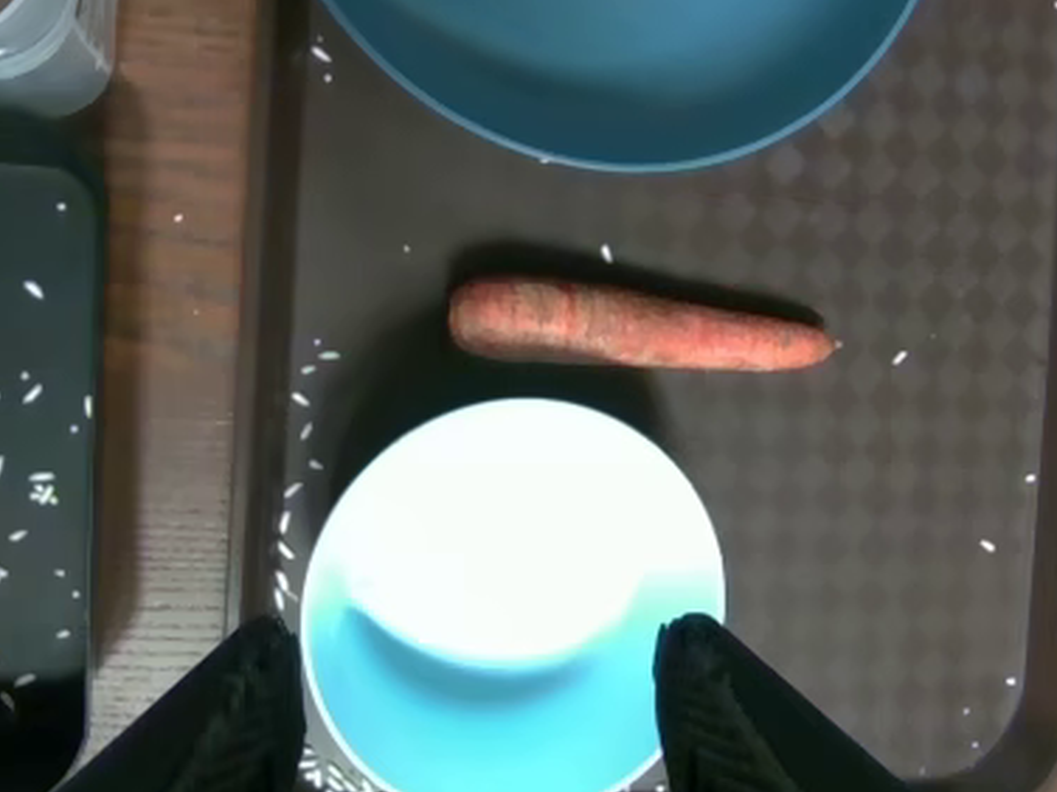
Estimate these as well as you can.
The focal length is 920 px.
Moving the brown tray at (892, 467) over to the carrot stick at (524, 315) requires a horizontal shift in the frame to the left.
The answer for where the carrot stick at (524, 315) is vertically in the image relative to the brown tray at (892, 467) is up.
